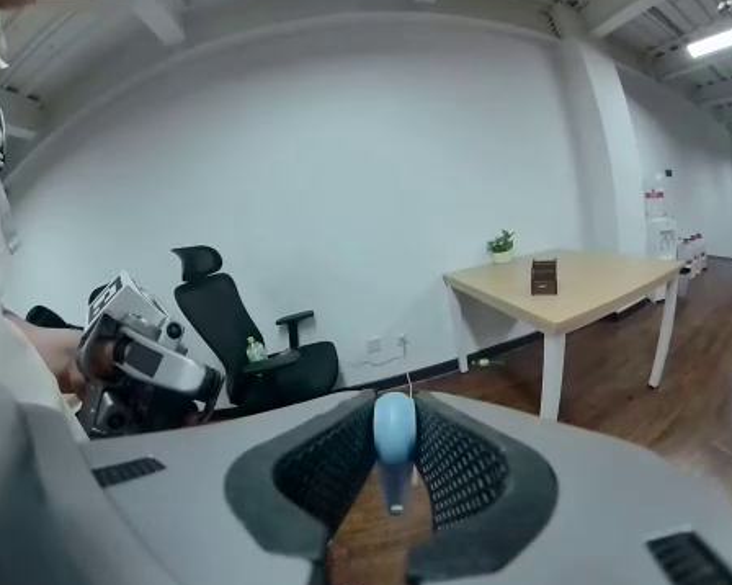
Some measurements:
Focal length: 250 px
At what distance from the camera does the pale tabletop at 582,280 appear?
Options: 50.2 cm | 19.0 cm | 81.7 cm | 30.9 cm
81.7 cm
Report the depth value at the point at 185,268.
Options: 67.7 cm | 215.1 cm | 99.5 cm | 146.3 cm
99.5 cm
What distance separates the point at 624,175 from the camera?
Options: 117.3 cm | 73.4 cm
117.3 cm
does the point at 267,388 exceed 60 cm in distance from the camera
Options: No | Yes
Yes
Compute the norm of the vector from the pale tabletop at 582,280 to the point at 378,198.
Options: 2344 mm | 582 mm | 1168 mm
1168 mm
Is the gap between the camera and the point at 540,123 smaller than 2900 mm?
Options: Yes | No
Yes
